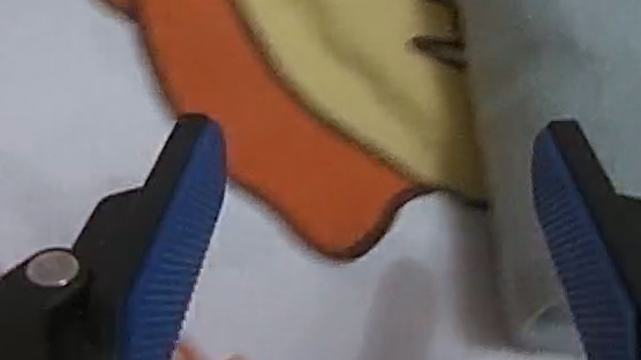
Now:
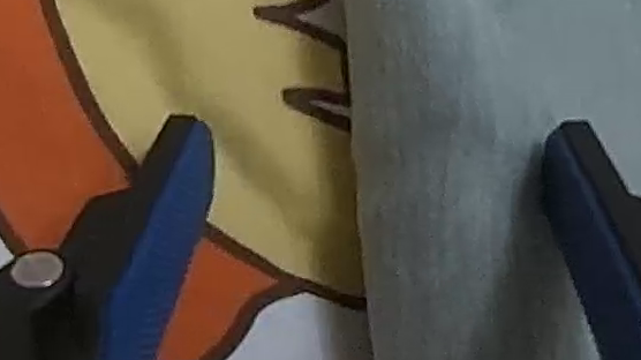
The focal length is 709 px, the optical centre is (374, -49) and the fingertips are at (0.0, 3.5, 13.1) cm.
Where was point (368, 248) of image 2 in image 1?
[485, 163]
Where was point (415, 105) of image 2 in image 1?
[514, 40]
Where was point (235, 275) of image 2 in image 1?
[377, 179]
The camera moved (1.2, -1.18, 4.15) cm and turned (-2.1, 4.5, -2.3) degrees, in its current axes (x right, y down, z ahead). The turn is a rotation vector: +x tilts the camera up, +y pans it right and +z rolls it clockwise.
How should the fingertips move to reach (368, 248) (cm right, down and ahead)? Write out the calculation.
Same point in image 1: (485, 163)
Lens distortion: too large to triangulate
Estimated depth ≈ 11.7 cm
Right of the camera ≈ -0.1 cm
Down from the camera ≈ 5.2 cm
Offset = (right, down, depth) − fingertips = (-0.1, 5.2, 11.7) − (0.0, 3.5, 13.1) = (-0.1, 1.7, -1.4) cm
Between the fingers? maybe
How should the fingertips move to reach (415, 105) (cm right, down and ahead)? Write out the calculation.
Same point in image 1: (514, 40)
Lens distortion: small
With the camera's turn undone = (514, 40) rotated by (2.1, -4.5, 2.3) degrees = (453, 17)
Parallax in y = 17 − 105 = -88 px
Pixels from centre = 17 − (-49) = 66 px
Depth = (focal length × move down − pixels from centre × move ahead) / parallax = (709 × (-1.18) − 66 × 4.15) / (-88) = (-836.62 − 273.9) / (-88) = -1110.52 / (-88) = 12.6 cm
Right of the camera = (x − centre x) × depth / focal length = (415 − 374) × 12.6 / 709 = 0.7 cm
Down from the camera = (y − centre y) × depth / focal length = (105 − (-49)) × 12.6 / 709 = 2.7 cm
Offset = (right, down, depth) − fingertips = (0.7, 2.7, 12.6) − (0.0, 3.5, 13.1) = (0.7, -0.8, -0.5) cm
Between the fingers? yes
